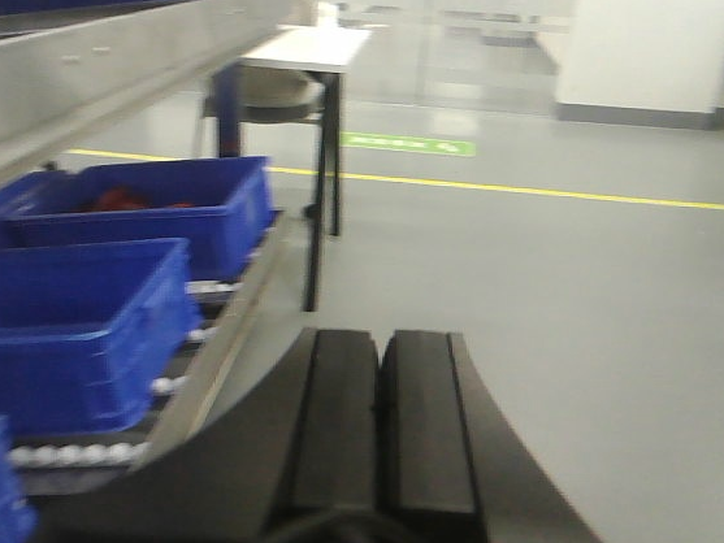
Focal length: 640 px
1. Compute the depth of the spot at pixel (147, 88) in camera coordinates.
It's roughly 75.3cm from the lens.
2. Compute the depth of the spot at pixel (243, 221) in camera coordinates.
It's roughly 142.7cm from the lens.
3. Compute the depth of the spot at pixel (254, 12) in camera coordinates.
It's roughly 116.8cm from the lens.
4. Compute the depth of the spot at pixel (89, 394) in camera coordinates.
It's roughly 95.0cm from the lens.
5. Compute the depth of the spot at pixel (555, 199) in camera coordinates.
It's roughly 293.6cm from the lens.
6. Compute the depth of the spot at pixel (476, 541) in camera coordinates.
It's roughly 7.7cm from the lens.
